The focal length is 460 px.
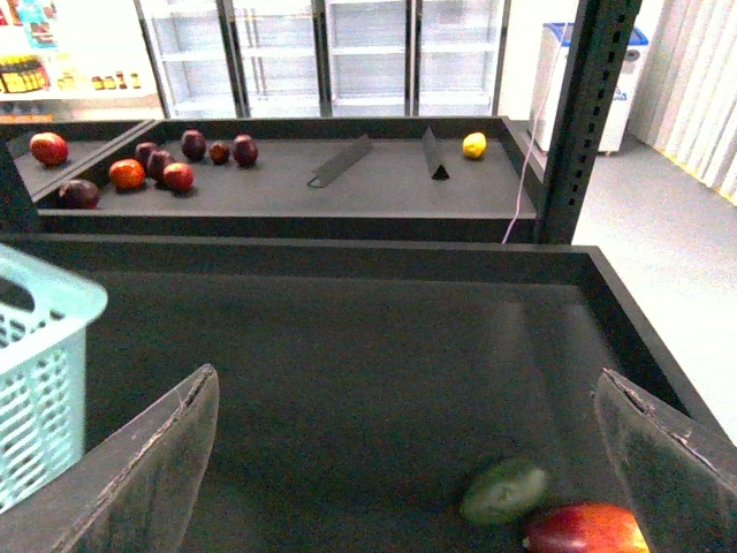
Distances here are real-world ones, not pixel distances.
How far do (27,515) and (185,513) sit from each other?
28 millimetres

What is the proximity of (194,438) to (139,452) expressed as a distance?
0.049 feet

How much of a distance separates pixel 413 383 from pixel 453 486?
0.534 ft

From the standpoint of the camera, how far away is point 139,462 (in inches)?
2.75

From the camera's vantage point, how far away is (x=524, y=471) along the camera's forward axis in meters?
0.470

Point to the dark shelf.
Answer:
(347,346)

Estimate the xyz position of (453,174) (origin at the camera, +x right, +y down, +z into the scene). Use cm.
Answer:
(23.1, -29.5, 125.9)

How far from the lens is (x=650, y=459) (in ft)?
0.271

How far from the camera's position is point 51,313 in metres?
0.371

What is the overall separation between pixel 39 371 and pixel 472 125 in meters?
1.435

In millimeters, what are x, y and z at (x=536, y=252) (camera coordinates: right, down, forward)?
(291, -51, 797)

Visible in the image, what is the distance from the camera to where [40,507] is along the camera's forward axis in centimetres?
6.3

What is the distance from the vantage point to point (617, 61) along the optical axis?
650 millimetres

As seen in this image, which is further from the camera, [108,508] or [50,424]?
[50,424]

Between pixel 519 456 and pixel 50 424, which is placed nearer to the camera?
pixel 50 424

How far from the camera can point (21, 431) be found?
0.331 meters

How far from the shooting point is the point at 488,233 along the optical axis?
2.941 feet

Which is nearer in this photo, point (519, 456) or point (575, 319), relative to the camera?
point (519, 456)
